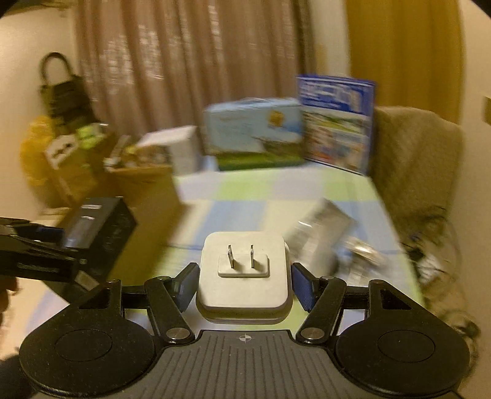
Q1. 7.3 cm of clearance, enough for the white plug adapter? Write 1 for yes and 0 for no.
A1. 1

